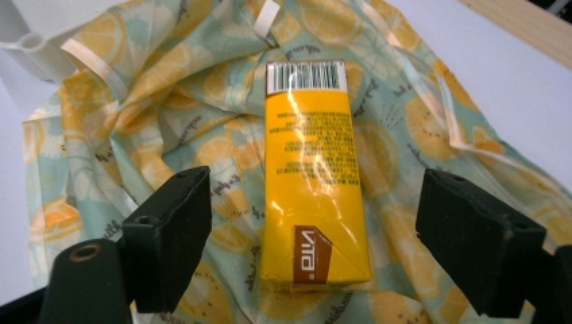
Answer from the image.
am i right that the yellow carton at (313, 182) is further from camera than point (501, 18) no
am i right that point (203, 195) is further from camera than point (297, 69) no
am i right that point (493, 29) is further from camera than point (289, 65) yes
